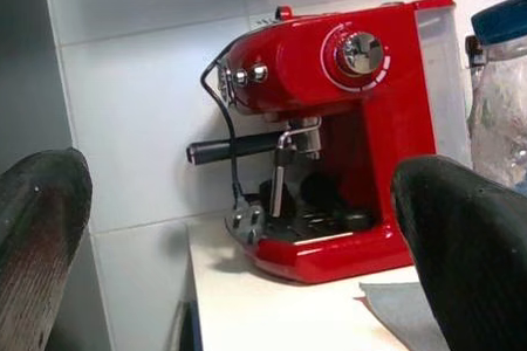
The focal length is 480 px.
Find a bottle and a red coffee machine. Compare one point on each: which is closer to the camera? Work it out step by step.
Bottle: at (524, 112), depth: about 17.7 cm
Red coffee machine: at (336, 76), depth: about 48.3 cm
Comparison: 17.7 < 48.3
Closer to the camera: bottle
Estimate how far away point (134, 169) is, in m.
0.687
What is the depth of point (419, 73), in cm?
49.2
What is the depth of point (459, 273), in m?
0.075
